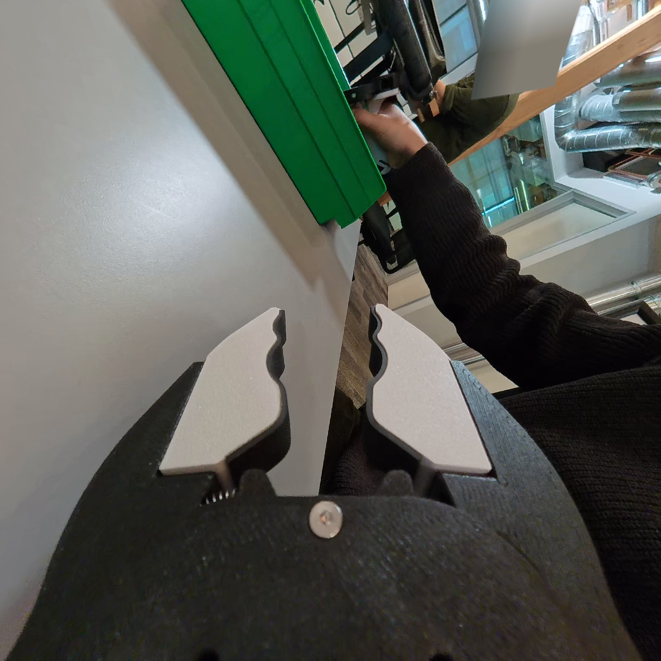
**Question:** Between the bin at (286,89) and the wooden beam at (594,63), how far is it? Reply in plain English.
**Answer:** That's roughly 2989mm.

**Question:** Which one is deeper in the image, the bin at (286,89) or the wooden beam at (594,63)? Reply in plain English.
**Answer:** My answer is the wooden beam.

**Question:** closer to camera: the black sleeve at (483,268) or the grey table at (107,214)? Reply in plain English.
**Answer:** The grey table is closer to the camera.

